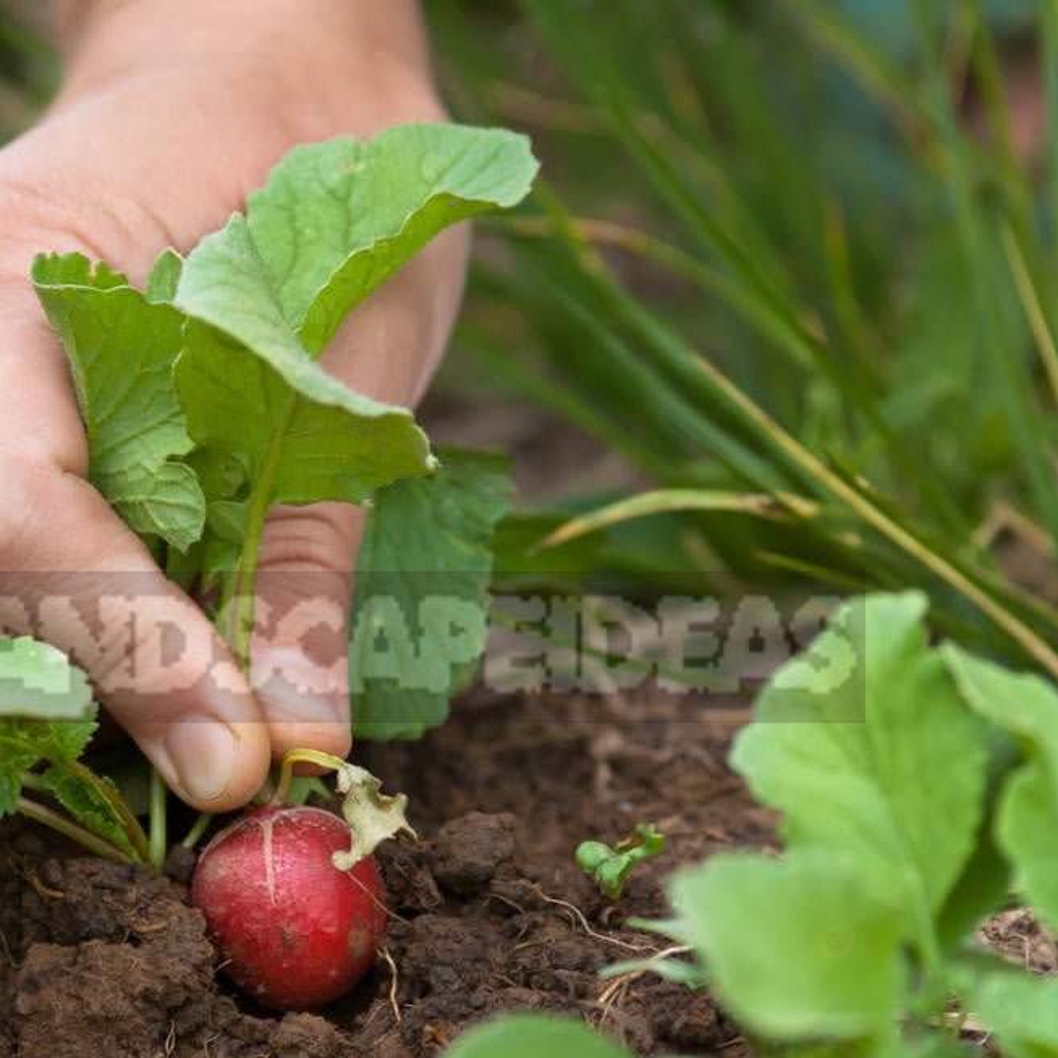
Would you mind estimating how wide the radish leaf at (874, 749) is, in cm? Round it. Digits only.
3
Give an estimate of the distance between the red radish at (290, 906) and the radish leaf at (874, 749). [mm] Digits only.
81
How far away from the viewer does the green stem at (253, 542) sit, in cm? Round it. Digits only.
37
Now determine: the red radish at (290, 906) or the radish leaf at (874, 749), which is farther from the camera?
red radish
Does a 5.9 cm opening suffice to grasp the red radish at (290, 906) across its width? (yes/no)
Yes.
